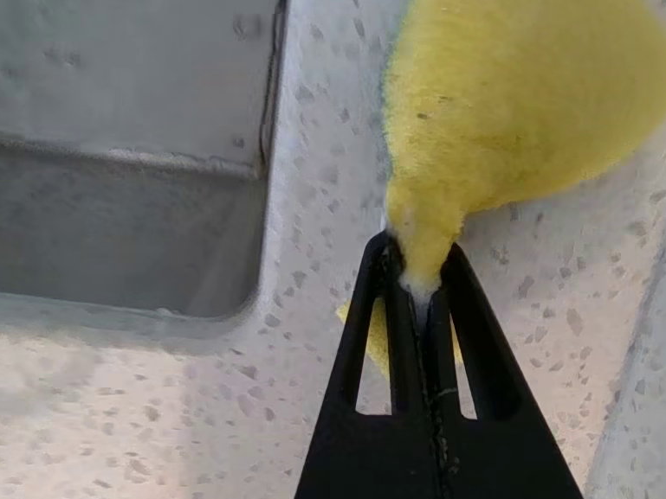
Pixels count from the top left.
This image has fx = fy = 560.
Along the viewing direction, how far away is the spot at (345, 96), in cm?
About 12.8 cm from the camera.
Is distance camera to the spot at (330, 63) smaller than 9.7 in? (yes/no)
yes
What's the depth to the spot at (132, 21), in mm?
Approximately 332 mm.
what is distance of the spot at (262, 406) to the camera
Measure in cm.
The spot at (262, 406) sits about 14.7 cm away.
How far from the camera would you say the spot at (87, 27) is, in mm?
I'd estimate 332 mm.
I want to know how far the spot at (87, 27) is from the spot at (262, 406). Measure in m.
My estimate is 0.280 m.
